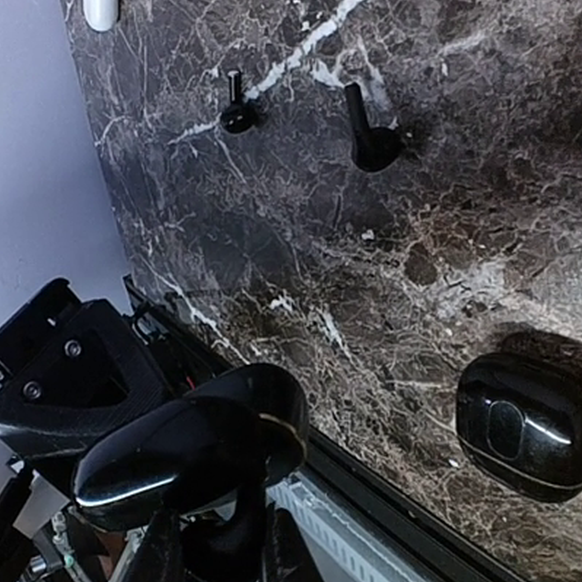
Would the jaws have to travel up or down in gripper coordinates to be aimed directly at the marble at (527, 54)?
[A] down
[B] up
B
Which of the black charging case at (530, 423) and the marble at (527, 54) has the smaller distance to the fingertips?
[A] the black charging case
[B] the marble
A
